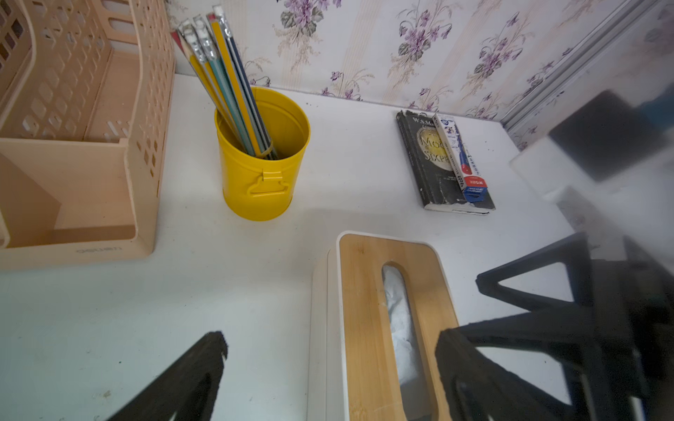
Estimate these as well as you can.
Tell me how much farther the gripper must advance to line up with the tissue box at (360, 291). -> The tissue box at (360, 291) is 9.2 cm ahead.
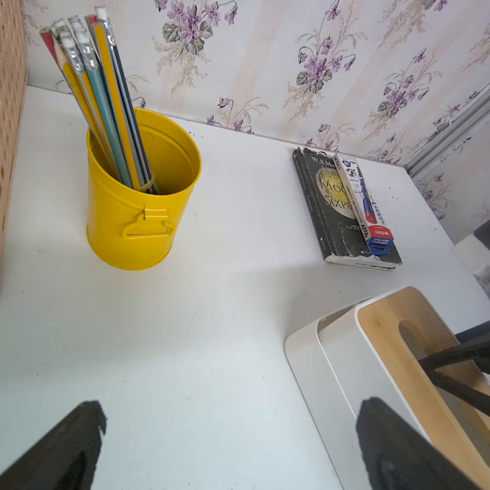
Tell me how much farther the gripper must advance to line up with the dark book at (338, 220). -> The dark book at (338, 220) is 37.2 cm ahead.
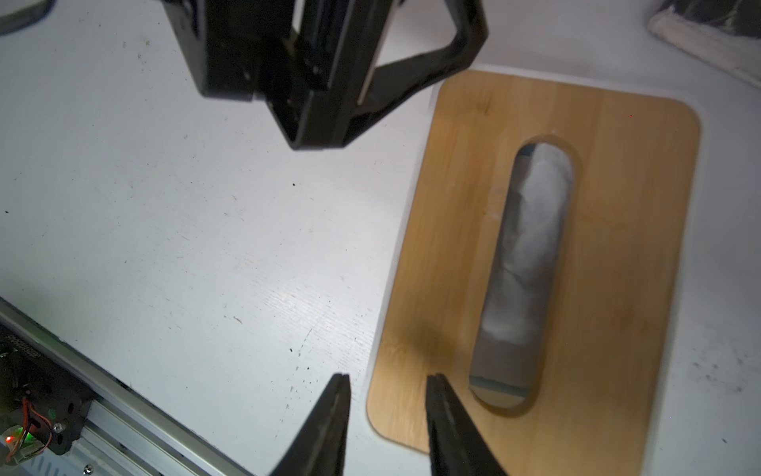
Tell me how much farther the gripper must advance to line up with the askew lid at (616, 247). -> The askew lid at (616, 247) is 4.1 cm ahead.
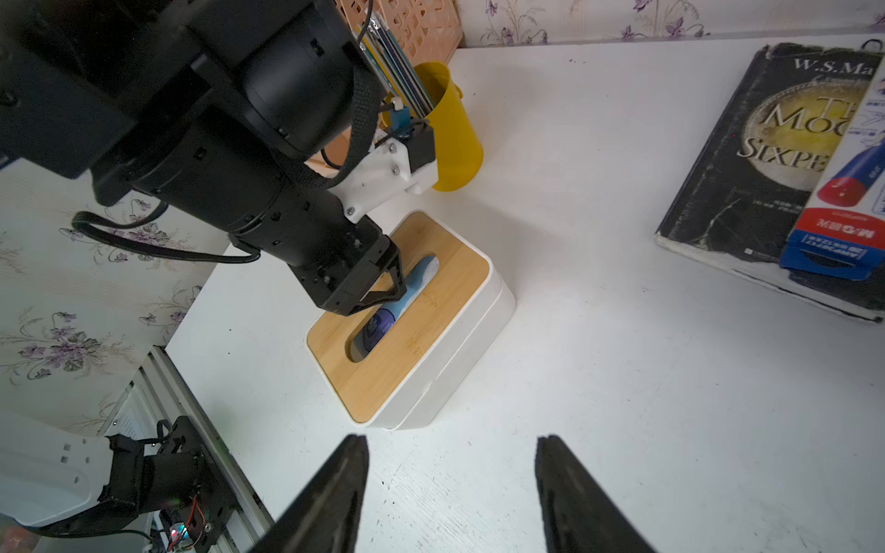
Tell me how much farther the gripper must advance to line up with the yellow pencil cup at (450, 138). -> The yellow pencil cup at (450, 138) is 34.8 cm ahead.
